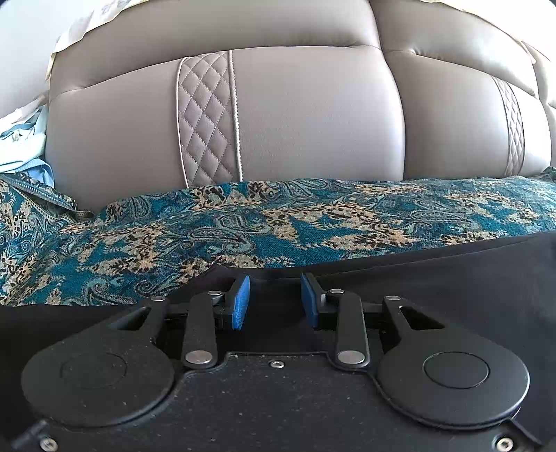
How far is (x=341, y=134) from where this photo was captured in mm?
381

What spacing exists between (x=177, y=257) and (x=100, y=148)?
0.905 ft

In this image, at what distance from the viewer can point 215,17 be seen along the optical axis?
33.7cm

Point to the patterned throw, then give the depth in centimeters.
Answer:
[243, 226], 26.3 centimeters

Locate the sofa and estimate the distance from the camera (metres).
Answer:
[313, 122], 0.369 metres

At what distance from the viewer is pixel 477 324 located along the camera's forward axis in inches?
4.59

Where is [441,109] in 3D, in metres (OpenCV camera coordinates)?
(0.314, -0.211, 0.391)

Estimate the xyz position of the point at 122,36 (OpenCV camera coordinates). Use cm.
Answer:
(-28.2, -33.3, 32.0)

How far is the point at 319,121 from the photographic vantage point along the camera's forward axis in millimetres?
370

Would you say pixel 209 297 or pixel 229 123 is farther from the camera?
pixel 229 123

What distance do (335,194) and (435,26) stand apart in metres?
0.477

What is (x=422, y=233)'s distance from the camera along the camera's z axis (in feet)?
0.714

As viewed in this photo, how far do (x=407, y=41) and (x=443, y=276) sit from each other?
0.495 meters

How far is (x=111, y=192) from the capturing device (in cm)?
36.0

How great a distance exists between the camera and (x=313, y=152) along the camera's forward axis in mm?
381

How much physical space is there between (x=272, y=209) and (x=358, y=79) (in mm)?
270

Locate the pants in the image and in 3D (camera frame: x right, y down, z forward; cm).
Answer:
(434, 278), at (10.7, 4.0, 14.9)

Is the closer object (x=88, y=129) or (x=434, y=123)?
(x=88, y=129)

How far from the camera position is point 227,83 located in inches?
13.35

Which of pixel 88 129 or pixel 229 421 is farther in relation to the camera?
pixel 88 129
